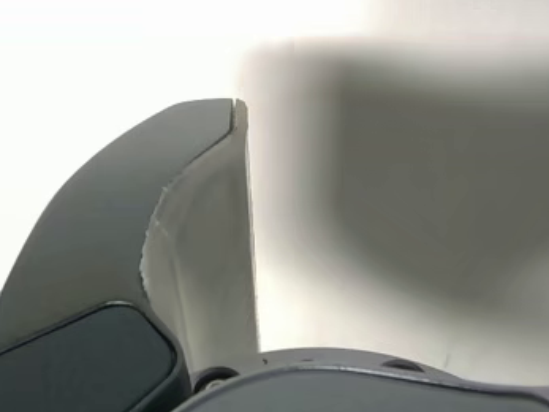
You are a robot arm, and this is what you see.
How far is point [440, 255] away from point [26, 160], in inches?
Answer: About 6.7 inches.
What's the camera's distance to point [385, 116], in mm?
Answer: About 208 millimetres.
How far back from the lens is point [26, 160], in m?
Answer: About 0.250 metres.
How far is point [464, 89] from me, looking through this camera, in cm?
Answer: About 19.7 centimetres.
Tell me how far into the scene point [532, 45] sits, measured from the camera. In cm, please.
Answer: About 18.5 centimetres.
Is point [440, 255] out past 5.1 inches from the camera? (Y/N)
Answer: Y.
